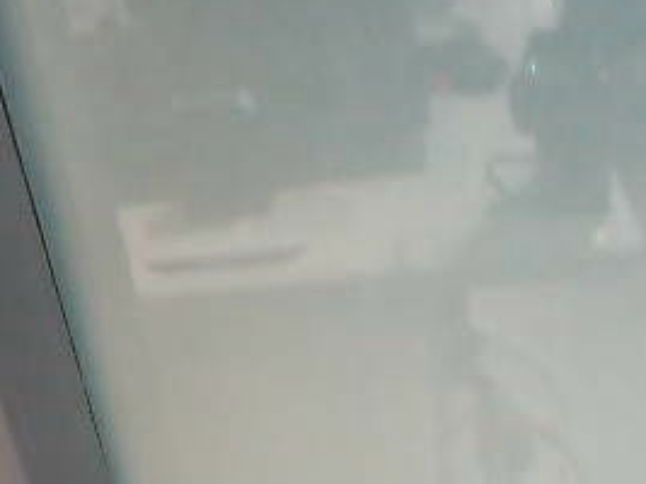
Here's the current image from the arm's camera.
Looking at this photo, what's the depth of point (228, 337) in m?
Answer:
The camera is separated from point (228, 337) by 0.411 m.
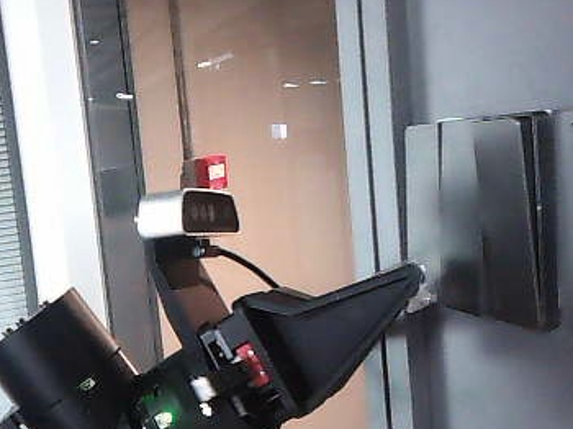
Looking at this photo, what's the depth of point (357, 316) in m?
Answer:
The camera is separated from point (357, 316) by 0.343 m.
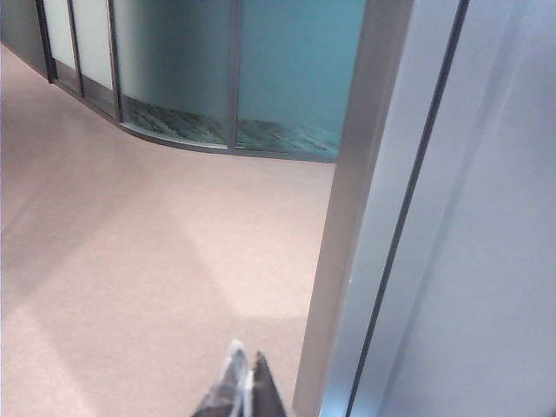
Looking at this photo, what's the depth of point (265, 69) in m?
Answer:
The camera is separated from point (265, 69) by 2.315 m.
